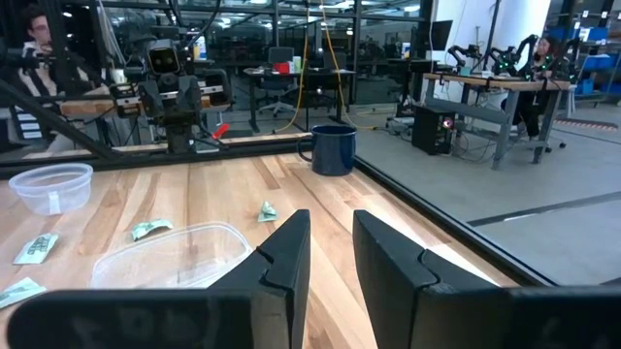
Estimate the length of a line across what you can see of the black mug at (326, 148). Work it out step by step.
Real size ≈ 10.9 cm
Opposite edges: (325, 174), (327, 125)
Size in the image = √((327 − 325)² + (174 − 125)²) = 49 px
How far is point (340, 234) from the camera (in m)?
0.447
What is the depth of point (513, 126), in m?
3.242
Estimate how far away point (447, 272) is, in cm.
6.4
